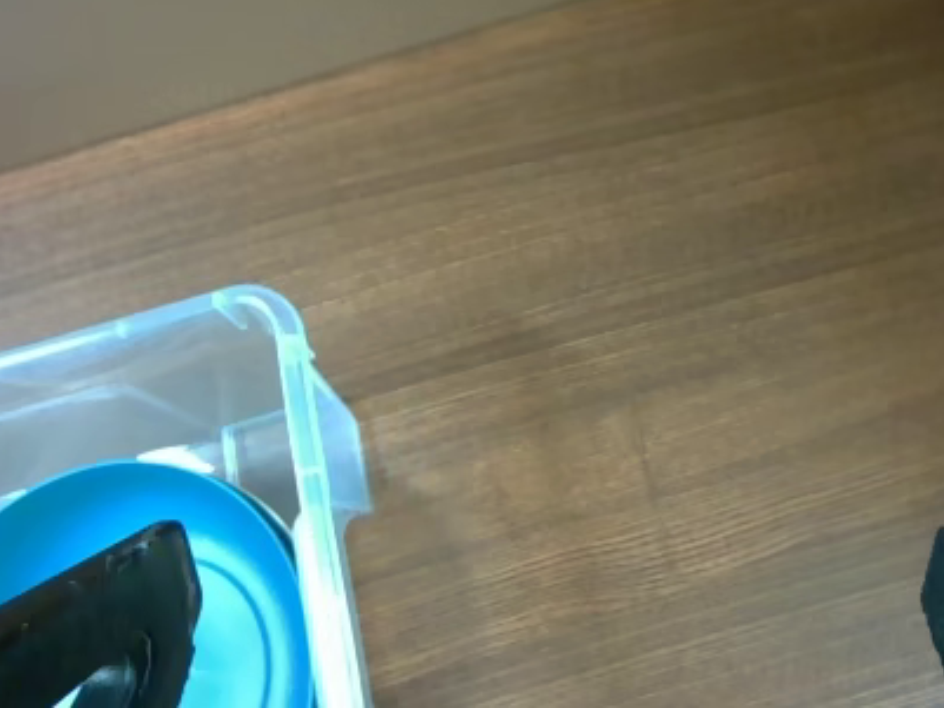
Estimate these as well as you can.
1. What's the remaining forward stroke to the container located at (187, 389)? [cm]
24.4 centimeters
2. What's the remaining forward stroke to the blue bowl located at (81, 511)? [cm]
21.6 centimeters
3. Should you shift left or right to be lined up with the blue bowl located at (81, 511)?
left
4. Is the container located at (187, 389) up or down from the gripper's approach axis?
down
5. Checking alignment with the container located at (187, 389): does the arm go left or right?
left
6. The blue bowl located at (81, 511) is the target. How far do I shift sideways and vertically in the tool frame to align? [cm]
left: 24.5 centimeters, down: 18.4 centimeters
